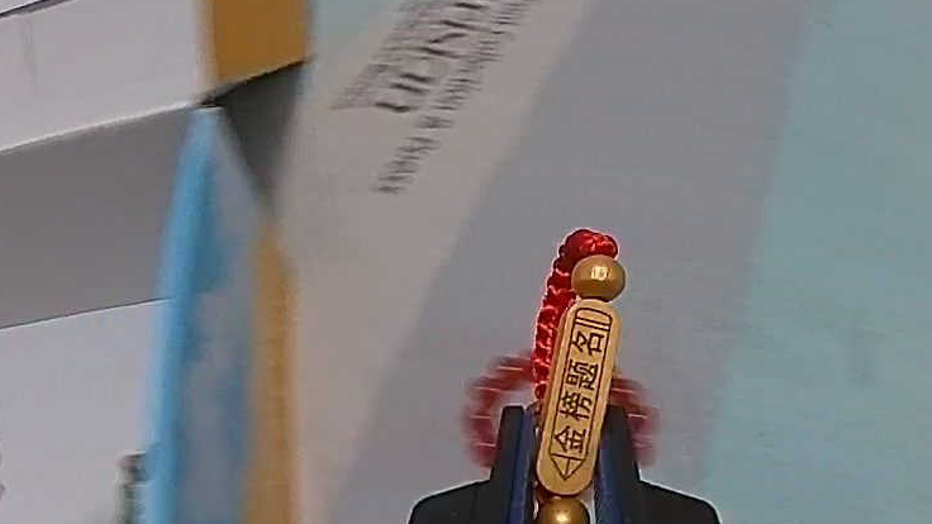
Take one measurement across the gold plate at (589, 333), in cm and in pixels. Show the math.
True size ~ 2.9 cm
Opposite edges: (558, 493), (595, 300)
Size in pixels = sqrt((595 - 558)**2 + (493 - 300)**2) = 197 px
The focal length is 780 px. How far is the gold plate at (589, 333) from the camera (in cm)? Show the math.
Depth = focal length * true size / size in pixels = 780 * 2.9 / 197 = 11.5 cm
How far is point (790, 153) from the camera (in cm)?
42.6
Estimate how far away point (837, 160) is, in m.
0.421
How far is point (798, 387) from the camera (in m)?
0.331
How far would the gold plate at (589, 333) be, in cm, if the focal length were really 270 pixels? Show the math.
Depth = focal length * true size / size in pixels = 270 * 2.9 / 197 = 4.0 cm
